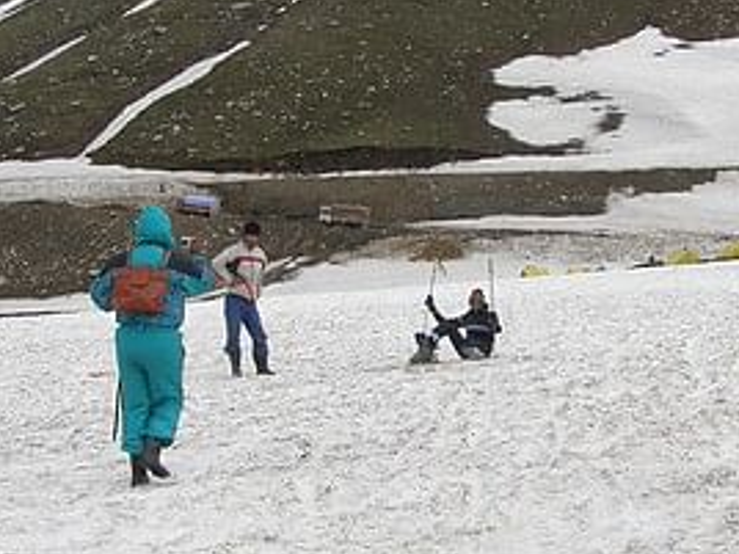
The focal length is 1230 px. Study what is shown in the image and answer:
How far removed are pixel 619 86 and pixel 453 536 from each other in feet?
210

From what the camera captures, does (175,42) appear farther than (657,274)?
Yes

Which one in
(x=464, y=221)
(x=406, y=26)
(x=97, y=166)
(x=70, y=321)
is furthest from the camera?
(x=406, y=26)

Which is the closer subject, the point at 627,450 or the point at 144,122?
the point at 627,450

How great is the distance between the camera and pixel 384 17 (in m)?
79.6

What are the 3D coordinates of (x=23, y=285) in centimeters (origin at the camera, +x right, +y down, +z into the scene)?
(-1311, 33, 4910)

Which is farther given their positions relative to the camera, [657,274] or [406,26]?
[406,26]

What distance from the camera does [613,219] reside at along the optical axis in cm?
5386

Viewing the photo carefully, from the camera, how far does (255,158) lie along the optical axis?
6586cm

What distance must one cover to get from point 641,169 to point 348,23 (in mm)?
26396

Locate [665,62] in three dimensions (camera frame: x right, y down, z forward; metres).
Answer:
(18.25, -13.29, 74.31)

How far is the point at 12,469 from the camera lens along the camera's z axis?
13648mm

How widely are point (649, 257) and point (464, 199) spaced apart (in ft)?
37.4

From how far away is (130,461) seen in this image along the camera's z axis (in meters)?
13.0

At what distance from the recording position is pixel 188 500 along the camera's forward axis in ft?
37.9

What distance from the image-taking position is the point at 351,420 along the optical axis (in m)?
14.9

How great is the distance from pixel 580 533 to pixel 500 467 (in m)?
2.36

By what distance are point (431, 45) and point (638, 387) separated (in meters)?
63.5

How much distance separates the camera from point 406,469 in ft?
39.7

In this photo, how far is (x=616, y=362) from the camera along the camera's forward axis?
1701 centimetres

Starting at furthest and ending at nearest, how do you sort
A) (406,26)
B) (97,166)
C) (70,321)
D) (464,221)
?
(406,26), (97,166), (464,221), (70,321)

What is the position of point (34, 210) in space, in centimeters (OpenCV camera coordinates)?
(-1493, -297, 5776)

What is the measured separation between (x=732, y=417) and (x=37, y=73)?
7227 cm
